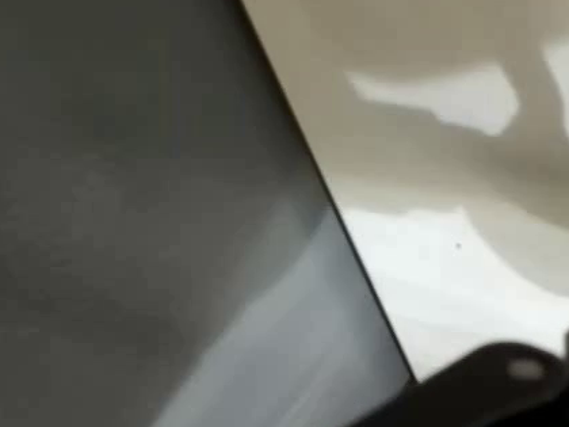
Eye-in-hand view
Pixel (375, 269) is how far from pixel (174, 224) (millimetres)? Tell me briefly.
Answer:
approx 66 mm
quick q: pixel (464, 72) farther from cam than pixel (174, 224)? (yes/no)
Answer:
No.
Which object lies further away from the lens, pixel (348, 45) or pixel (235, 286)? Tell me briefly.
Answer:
Probably pixel (235, 286).
